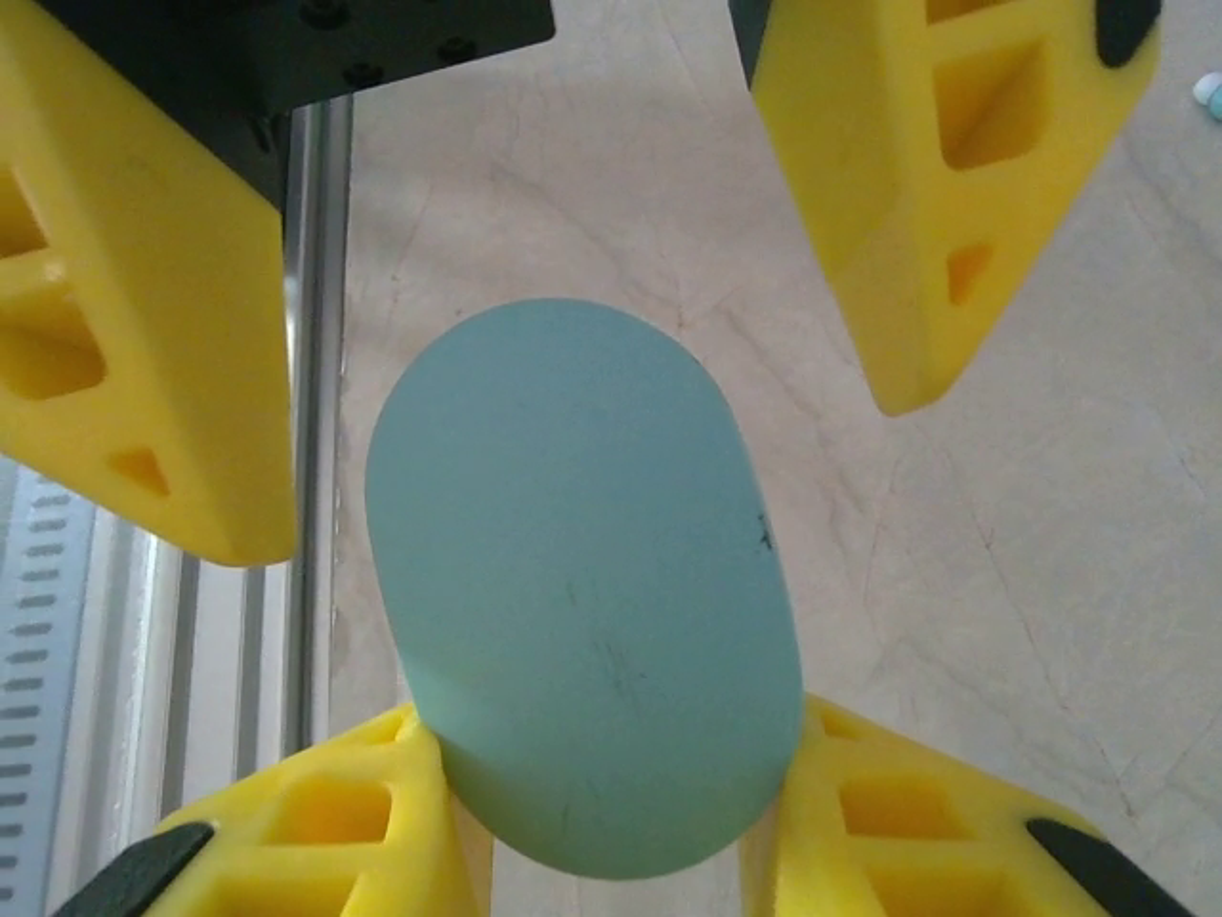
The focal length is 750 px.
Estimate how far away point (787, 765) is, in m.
0.072
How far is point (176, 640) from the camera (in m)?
0.302
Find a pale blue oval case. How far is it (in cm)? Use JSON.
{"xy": [575, 553], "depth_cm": 7.2}
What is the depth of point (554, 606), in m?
0.072
